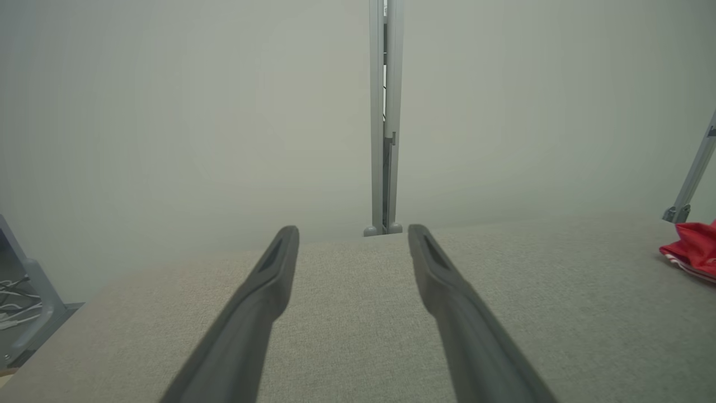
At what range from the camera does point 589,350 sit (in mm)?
258

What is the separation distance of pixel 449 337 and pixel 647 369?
315 mm

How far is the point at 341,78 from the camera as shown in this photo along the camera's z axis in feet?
2.06

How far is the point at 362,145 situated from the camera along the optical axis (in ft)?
2.28

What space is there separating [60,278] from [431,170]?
43.69 inches

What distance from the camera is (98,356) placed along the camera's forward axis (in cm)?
27.8

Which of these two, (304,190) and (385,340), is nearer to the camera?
(385,340)

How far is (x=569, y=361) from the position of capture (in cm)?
24.9

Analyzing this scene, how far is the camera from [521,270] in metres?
0.37

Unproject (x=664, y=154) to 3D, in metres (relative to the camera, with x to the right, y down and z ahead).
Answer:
(0.937, -0.175, 0.805)

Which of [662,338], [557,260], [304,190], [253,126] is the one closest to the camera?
[662,338]

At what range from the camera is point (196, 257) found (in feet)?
1.54

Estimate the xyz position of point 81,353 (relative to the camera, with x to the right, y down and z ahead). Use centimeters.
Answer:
(-31.3, 15.9, 28.4)

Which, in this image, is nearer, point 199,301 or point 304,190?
point 199,301

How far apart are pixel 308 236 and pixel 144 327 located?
1.583 ft

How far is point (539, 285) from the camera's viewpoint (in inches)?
13.55

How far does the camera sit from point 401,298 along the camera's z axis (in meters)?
0.33

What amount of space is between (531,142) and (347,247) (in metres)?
0.62

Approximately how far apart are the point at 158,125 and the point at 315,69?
0.39 m

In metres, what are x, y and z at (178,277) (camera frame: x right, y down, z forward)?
(-0.281, 0.102, 0.412)

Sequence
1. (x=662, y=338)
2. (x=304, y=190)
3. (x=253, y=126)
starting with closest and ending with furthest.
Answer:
1. (x=662, y=338)
2. (x=253, y=126)
3. (x=304, y=190)

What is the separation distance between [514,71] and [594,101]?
25.9cm
